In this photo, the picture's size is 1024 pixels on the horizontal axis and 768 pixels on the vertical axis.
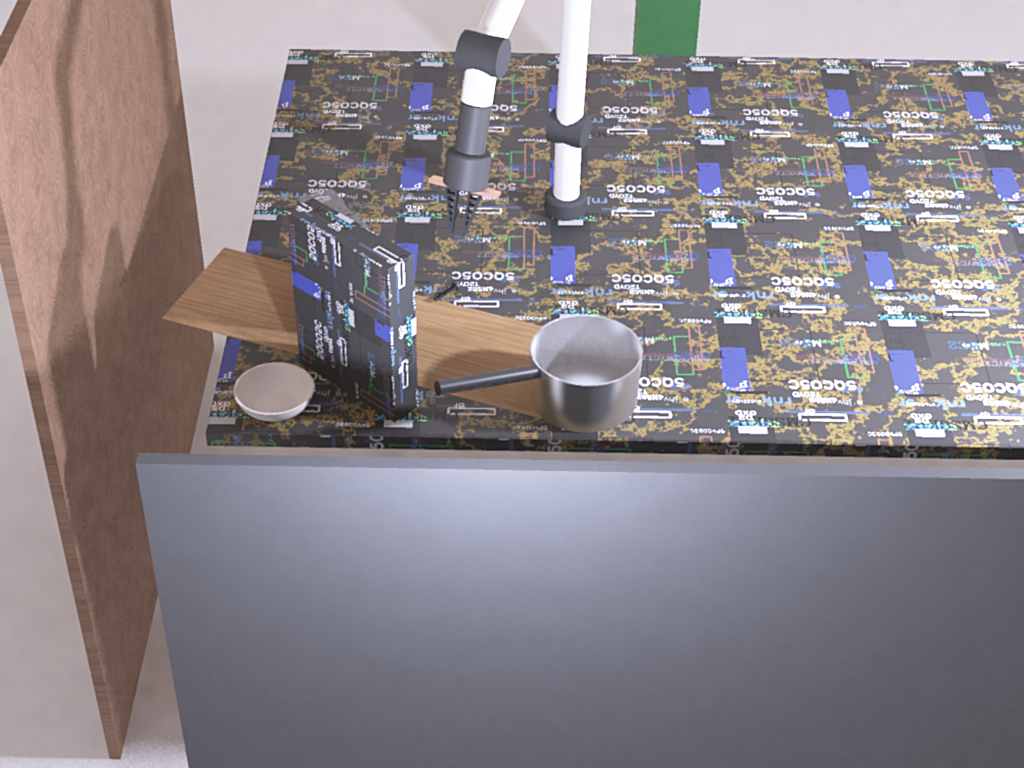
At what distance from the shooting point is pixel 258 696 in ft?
8.12

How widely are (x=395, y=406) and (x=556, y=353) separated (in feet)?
0.91

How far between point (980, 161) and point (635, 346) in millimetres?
942

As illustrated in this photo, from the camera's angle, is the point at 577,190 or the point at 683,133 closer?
the point at 577,190

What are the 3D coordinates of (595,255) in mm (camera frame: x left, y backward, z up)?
(-143, -2976, 220)

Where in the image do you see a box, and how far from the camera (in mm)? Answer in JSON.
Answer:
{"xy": [354, 308], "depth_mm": 2562}

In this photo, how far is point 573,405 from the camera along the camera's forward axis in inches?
102.21

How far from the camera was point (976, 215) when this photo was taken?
10.111 ft

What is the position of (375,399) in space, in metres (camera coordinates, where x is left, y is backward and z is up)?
(0.207, -2.646, -0.024)

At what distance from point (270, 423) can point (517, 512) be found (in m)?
0.56

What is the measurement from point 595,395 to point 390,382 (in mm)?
306

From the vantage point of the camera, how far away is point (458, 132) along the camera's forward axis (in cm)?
250.5

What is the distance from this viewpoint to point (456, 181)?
2.52 meters

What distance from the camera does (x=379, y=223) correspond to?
3.04 meters

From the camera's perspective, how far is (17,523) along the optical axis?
11.711 ft

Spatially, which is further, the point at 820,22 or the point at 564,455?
the point at 820,22

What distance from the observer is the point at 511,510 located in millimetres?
2230

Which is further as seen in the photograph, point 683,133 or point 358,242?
point 683,133
